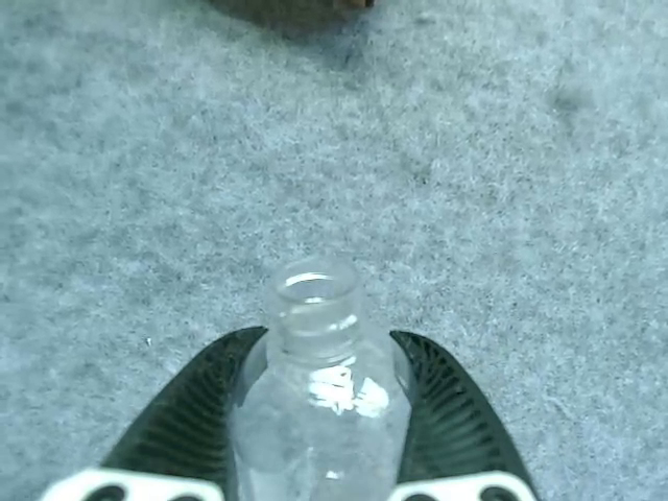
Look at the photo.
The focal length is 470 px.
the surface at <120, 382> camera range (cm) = 16.3
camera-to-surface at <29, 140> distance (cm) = 15.2
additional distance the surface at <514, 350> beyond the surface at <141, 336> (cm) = 2.5
